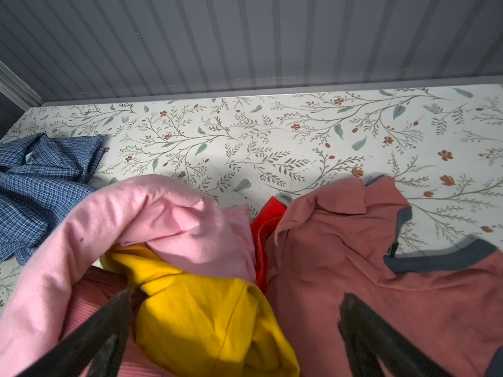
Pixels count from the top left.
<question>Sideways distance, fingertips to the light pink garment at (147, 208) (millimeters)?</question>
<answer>Left by 79 millimeters.</answer>
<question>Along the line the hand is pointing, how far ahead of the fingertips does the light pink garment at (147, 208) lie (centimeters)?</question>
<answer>10.2 centimeters.</answer>
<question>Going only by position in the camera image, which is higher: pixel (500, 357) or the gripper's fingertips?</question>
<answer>The gripper's fingertips.</answer>
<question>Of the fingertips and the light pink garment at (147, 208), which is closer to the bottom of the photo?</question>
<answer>The fingertips.</answer>
